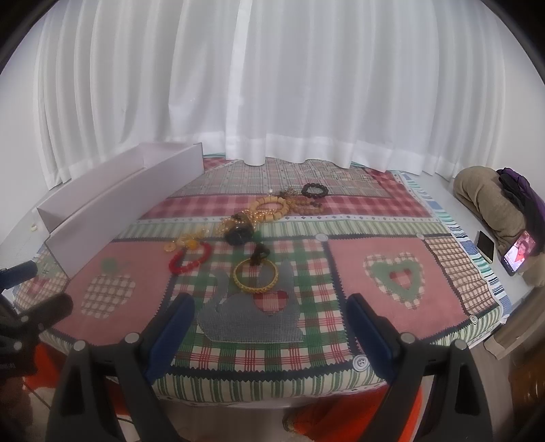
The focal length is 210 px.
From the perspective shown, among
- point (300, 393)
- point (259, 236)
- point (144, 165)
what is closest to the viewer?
point (300, 393)

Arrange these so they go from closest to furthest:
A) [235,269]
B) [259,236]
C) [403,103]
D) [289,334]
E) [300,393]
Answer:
[300,393], [289,334], [235,269], [259,236], [403,103]

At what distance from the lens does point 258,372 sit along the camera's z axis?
0.19 m

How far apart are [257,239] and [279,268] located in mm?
78

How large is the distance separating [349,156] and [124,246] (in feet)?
2.23

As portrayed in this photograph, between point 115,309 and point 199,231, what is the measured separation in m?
0.21

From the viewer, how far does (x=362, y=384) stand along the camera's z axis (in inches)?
7.05

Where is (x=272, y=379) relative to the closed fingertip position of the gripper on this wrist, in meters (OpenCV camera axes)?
(0.003, 0.116, 0.052)

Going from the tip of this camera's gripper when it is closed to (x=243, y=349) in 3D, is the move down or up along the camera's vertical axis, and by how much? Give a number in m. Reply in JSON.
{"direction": "down", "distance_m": 0.094}

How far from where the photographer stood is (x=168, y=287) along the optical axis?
279 mm

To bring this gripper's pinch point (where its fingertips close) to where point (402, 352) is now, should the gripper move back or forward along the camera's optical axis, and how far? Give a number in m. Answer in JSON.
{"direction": "back", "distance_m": 0.070}

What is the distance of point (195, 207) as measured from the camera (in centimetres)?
44.8

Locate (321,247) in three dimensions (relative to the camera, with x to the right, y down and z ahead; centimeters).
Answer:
(9.0, 2.1, 35.3)

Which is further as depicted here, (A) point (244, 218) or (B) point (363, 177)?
(B) point (363, 177)

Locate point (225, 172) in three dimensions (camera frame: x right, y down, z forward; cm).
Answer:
(-13.0, -18.6, 60.0)

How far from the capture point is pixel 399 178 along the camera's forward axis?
0.62 m

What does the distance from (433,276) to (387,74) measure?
0.65 meters

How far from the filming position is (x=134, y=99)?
54.3cm

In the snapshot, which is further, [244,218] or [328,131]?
[328,131]

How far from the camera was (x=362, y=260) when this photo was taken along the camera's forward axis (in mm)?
330

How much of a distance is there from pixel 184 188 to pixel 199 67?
449mm

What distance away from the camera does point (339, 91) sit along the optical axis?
0.54 metres

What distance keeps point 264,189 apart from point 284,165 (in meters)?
0.18

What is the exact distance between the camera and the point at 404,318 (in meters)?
0.24

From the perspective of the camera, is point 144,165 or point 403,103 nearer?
point 403,103

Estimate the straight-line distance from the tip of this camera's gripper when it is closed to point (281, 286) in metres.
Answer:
0.17

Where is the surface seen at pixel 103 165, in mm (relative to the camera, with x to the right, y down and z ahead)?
(-548, -228, 501)
